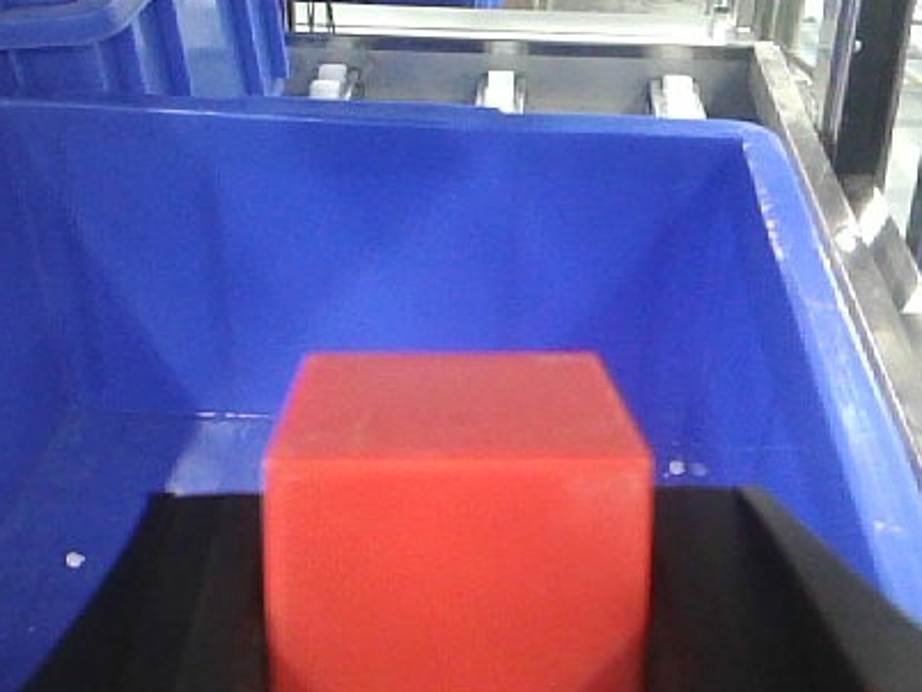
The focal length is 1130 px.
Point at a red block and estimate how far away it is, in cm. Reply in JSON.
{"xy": [459, 498], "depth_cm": 9.8}
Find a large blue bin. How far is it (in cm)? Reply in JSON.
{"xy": [51, 321], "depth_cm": 54.5}
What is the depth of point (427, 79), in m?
0.947
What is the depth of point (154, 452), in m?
0.545
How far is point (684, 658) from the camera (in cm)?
9.1
